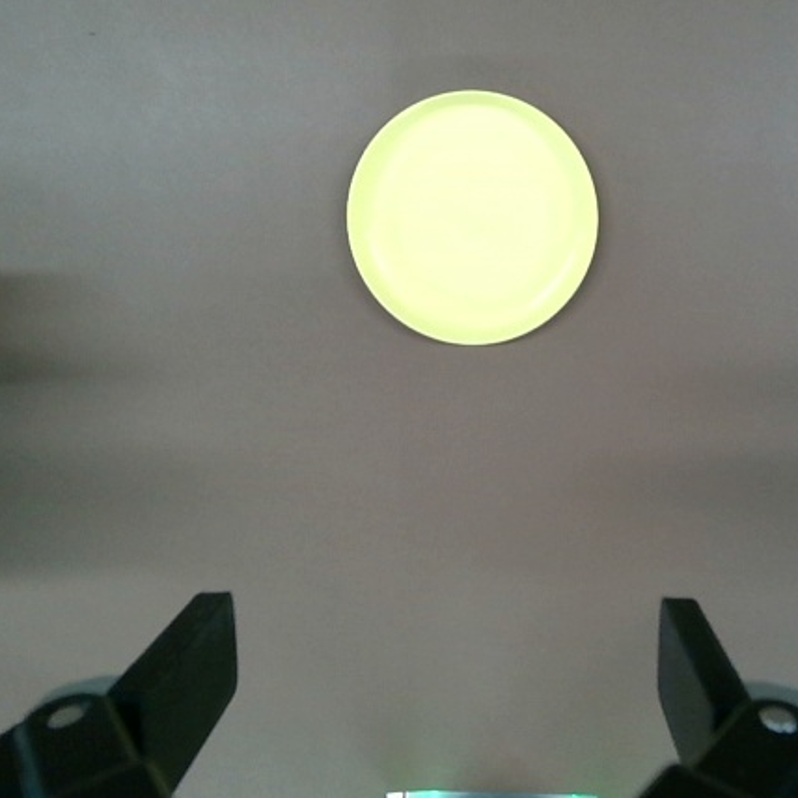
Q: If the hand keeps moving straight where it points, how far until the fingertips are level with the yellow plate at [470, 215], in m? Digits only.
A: 0.393
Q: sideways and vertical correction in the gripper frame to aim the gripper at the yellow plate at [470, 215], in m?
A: left 0.009; up 0.118
